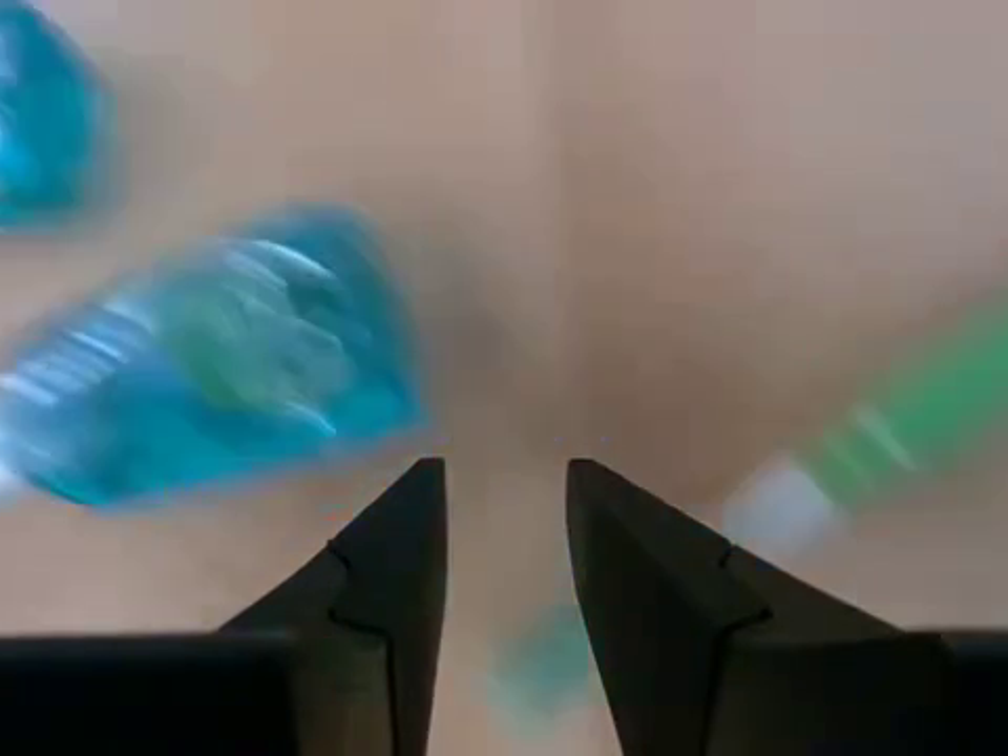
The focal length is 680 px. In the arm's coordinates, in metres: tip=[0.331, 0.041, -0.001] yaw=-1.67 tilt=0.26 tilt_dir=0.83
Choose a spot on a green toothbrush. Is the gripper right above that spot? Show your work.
Green toothbrush: at (958, 379)
Spot straight below the gripper: (522, 469)
Offset right in the image ≈ 0.064 m
Offset up in the image ≈ 0.018 m
Image right, in the arm's axes = (cos(yaw), sin(yaw)) = (cos(-1.67), sin(-1.67)) = (-0.099, -0.995)
Image up, in the arm's axes = (-sin(yaw), cos(yaw)) = (0.995, -0.099)
Move = offset right · image right + offset up · image up = 0.064 · (-0.099, -0.995) + 0.018 · (0.995, -0.099) = (0.012, -0.065) m
Target = tip + move = (0.331, 0.041) + (0.012, -0.065) = (0.343, -0.024) m
Distance to move = √(0.012² + (-0.065)²) = 0.066 m
Lined up (within 0.02 m)? 0.066 ≥ 0.02, so no
